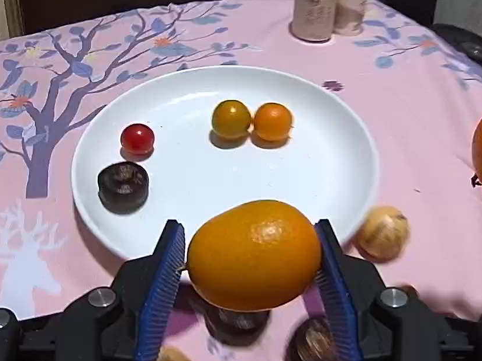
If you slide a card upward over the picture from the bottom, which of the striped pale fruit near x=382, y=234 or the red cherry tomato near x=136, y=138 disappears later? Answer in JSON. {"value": "the red cherry tomato"}
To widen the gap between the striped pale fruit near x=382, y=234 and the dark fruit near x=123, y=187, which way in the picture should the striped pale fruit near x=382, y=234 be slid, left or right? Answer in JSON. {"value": "right"}
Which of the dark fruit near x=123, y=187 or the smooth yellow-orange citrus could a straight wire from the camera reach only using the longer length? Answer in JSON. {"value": "the dark fruit"}
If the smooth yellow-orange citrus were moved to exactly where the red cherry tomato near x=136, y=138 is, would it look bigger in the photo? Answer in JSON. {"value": "no"}
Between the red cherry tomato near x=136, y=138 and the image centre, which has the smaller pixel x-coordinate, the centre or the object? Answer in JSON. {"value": "the object"}
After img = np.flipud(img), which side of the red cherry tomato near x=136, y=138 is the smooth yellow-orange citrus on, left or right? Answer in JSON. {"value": "right"}
